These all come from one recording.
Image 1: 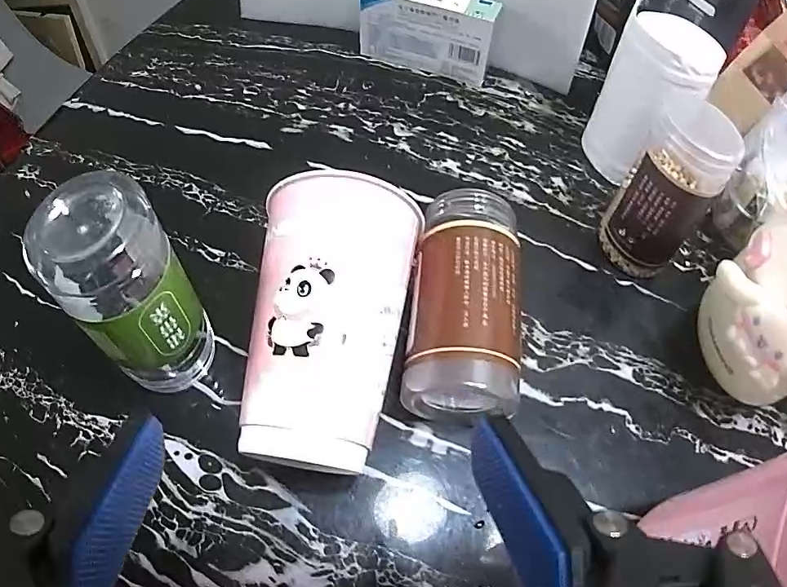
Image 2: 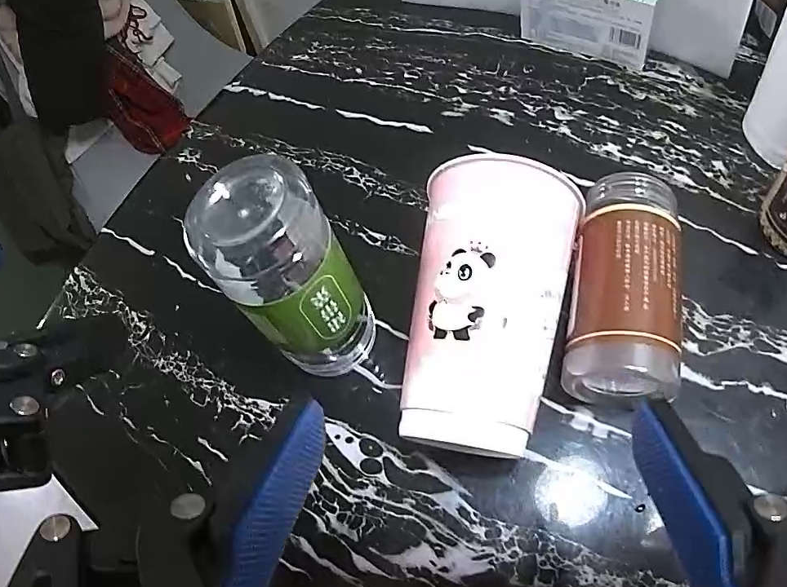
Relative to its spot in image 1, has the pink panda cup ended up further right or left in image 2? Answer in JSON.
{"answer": "right"}

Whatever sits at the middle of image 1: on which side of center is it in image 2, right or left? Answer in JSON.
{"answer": "right"}

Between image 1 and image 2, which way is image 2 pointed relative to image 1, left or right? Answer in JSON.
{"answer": "left"}

